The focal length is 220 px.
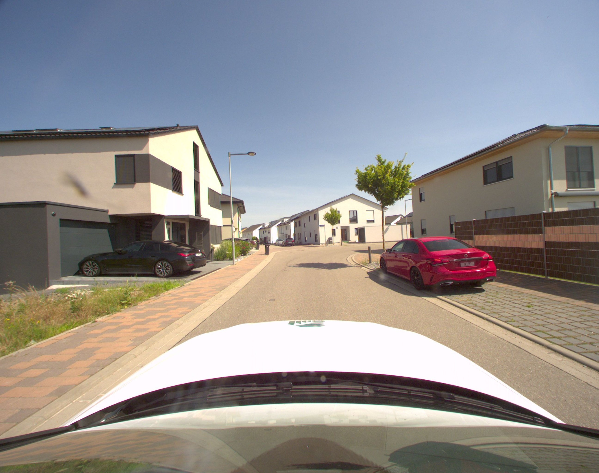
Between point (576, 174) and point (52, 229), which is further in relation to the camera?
point (576, 174)

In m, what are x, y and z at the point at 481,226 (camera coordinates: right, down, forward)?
(6.83, -0.32, 8.61)

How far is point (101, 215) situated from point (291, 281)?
30.6 feet

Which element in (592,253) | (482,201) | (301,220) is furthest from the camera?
(301,220)

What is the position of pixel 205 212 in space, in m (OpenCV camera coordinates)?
(-7.31, -1.64, 16.63)

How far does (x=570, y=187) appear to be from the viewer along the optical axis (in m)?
11.0

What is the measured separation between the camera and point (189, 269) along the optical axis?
8811 millimetres

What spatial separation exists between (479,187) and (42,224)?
69.8ft

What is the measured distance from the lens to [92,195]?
412 inches

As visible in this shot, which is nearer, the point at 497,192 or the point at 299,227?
the point at 497,192

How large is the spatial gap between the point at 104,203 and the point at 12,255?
137 inches

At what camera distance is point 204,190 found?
16.7 metres

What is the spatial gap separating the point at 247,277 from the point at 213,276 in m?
1.59

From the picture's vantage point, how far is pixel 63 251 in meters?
8.68

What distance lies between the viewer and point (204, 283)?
24.7 feet

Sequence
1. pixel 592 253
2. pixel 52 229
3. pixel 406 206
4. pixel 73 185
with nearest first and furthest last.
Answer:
pixel 592 253, pixel 52 229, pixel 73 185, pixel 406 206

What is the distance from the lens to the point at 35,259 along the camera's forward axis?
7958 mm

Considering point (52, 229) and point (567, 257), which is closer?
point (567, 257)

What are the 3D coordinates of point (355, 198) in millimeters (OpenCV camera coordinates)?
(9130, -6339, 39583)

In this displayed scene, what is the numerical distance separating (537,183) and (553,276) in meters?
7.40

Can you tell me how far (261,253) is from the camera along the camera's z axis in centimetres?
2155

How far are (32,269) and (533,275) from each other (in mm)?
16508

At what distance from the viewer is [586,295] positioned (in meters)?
4.67
